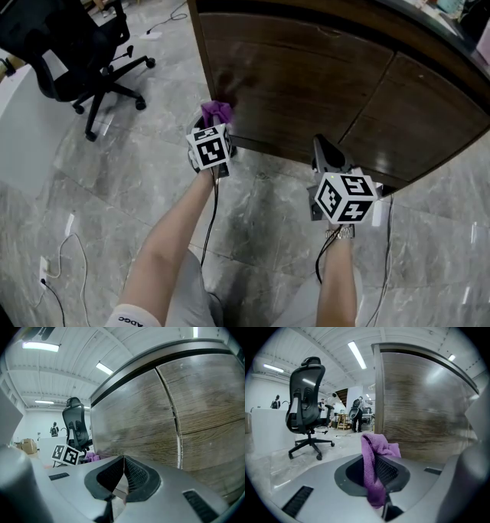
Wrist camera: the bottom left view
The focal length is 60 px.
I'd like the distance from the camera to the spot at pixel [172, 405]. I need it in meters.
0.118 meters
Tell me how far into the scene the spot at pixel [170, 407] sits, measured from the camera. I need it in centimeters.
12.1 centimeters
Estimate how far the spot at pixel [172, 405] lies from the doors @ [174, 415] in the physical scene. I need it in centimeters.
2.3 centimeters
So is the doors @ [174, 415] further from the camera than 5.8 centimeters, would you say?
yes
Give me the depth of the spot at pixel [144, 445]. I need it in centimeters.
16.2 centimeters
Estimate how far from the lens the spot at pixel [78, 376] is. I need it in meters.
1.793 meters
